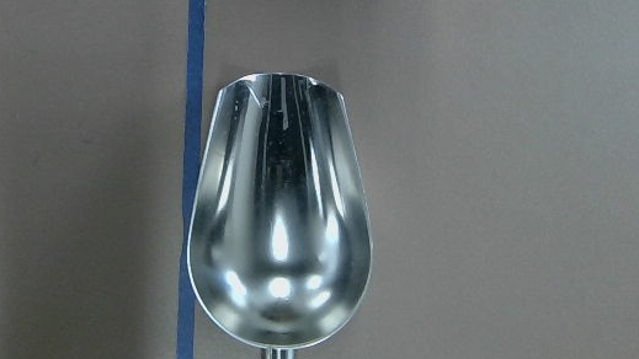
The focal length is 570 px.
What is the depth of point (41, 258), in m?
0.342
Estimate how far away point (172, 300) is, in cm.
34.3
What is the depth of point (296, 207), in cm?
32.1
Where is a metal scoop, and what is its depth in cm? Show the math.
Pixel: (278, 226)
Edge pixels: (261, 349), (311, 77)
Apparent span = sqrt((311 - 261)**2 + (349 - 77)**2) = 277 px
Physical span ~ 15.7 cm
Distance = focal length * physical span / apparent span = 570 * 15.7 / 277 = 32.3 cm
